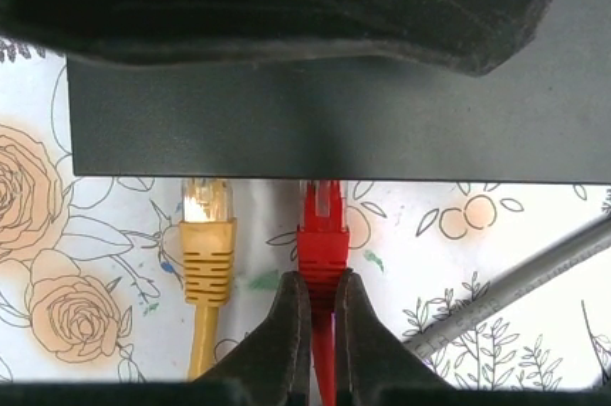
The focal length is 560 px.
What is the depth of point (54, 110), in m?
0.149
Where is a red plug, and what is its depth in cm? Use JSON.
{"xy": [323, 236], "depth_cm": 13.7}
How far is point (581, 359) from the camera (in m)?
0.164
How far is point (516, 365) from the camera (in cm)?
16.4
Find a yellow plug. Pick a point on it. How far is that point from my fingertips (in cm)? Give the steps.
Where the fingertips would meet: at (326, 286), depth ≈ 14.9 cm
Yellow plug: at (209, 223), depth ≈ 13.7 cm
Forward = object depth - fingertip depth = 13.7 - 14.9 = -1.2 cm
Right of the fingertips ≈ -2.9 cm
Down from the fingertips ≈ -1.7 cm
Distance = √(forward² + right² + down²) = √((-1.2)² + (-2.9)² + (-1.7)²) = 3.6 cm
